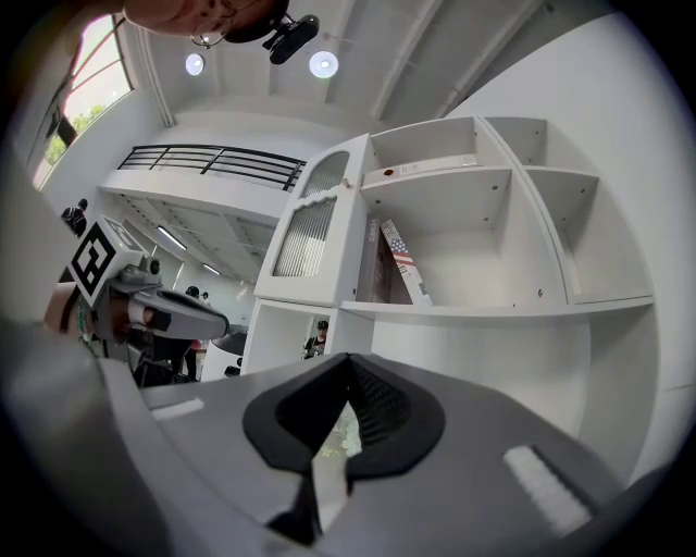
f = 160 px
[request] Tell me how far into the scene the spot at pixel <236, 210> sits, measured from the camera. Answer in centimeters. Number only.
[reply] 197.8
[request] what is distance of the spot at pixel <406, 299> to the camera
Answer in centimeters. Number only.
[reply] 46.2
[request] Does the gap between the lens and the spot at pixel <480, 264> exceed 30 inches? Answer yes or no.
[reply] no
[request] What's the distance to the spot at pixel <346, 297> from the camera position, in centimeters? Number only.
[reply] 34.2
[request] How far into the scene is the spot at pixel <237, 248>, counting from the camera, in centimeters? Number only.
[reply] 330.4
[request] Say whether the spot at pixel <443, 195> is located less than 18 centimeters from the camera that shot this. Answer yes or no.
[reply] no
